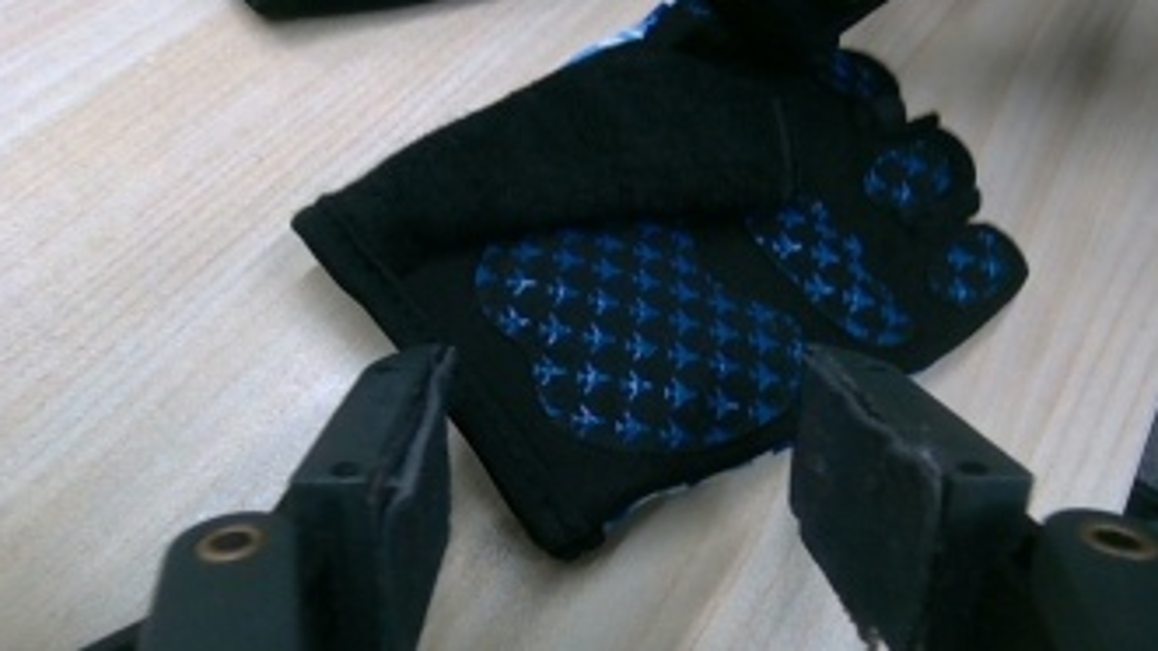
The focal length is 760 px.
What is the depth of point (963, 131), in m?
0.164
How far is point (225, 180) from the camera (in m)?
0.134
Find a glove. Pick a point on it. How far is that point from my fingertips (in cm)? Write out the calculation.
Where the fingertips would meet: pixel (628, 397), depth ≈ 11.4 cm
Glove: pixel (694, 215), depth ≈ 13.2 cm
Forward = object depth - fingertip depth = 13.2 - 11.4 = 1.8 cm
Right of the fingertips ≈ 1.3 cm
Down from the fingertips ≈ -3.0 cm
Straight-line distance = √(forward² + right² + down²) = √(1.8² + 1.3² + (-3.0)²) = 3.7 cm
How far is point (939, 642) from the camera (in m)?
0.070
